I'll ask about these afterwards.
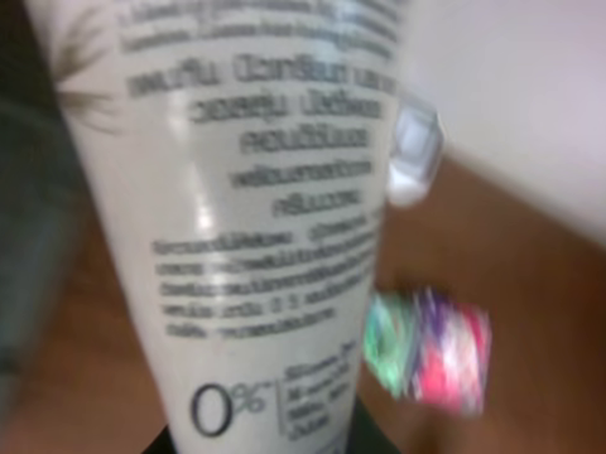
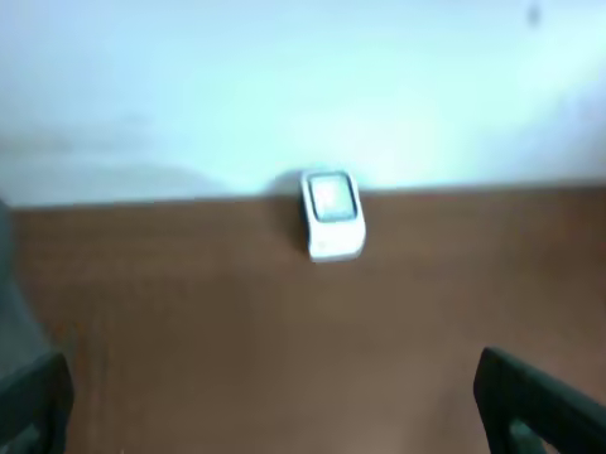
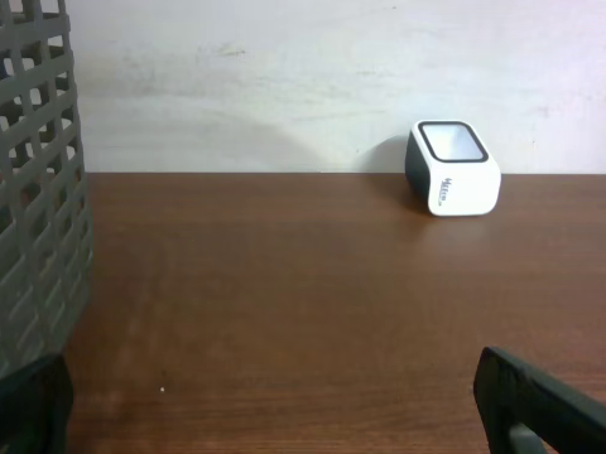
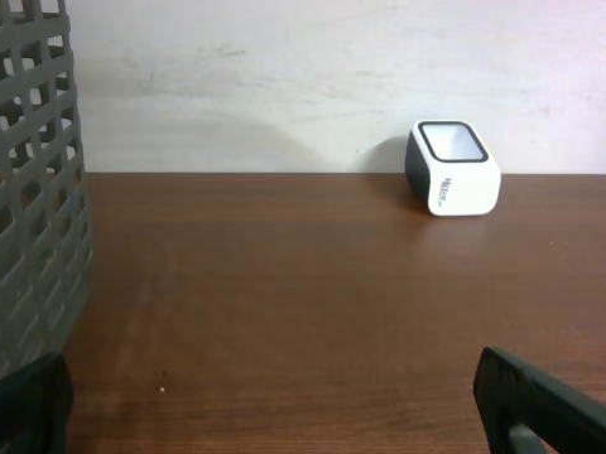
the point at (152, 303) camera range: 36 centimeters
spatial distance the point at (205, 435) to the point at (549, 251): 42 centimeters
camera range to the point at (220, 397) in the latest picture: 28 centimeters
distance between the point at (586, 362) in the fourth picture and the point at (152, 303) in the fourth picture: 36 centimeters
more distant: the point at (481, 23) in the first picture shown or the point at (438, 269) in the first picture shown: the point at (438, 269) in the first picture shown
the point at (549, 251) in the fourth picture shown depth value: 48 centimeters
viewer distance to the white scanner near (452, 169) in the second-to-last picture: 51 centimeters
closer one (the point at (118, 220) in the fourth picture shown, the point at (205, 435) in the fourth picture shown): the point at (205, 435) in the fourth picture shown
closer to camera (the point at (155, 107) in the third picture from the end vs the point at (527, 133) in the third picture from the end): the point at (155, 107) in the third picture from the end
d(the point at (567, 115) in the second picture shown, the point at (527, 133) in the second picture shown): 6 centimeters
